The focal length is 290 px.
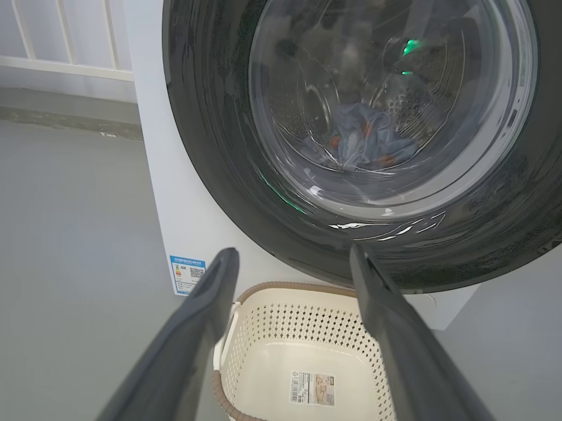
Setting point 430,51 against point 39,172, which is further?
point 39,172

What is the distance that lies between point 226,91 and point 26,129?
3.852 ft

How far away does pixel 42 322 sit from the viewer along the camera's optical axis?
1.776 feet

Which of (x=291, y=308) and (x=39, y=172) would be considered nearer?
(x=291, y=308)

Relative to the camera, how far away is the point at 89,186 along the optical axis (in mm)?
857

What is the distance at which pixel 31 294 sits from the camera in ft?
1.92

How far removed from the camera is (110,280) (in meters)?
0.63

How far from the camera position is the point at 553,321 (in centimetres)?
62.8

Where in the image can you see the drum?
(432,64)

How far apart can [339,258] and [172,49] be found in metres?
0.33

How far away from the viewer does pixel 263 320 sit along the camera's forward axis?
53.0cm

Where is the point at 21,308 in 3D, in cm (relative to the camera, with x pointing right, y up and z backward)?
(-49.3, -18.7, -55.9)

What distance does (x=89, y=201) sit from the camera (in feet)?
2.65

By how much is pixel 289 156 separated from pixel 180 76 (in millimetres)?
167

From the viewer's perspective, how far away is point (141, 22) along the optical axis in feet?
1.06

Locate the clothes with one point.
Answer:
(365, 140)

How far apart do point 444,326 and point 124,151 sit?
109.9cm

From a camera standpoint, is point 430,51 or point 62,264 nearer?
point 430,51

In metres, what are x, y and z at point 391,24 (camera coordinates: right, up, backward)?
(0.125, 0.211, -0.303)
